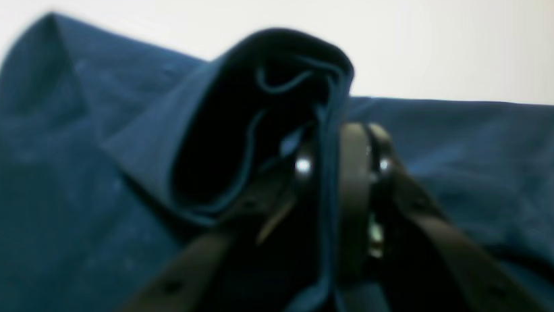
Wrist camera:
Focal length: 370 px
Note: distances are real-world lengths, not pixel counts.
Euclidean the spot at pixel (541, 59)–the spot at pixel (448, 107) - 147mm.
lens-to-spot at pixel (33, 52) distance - 195mm.
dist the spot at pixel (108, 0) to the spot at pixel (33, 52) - 51mm.
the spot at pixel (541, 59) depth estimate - 292mm.
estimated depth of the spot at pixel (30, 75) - 189mm.
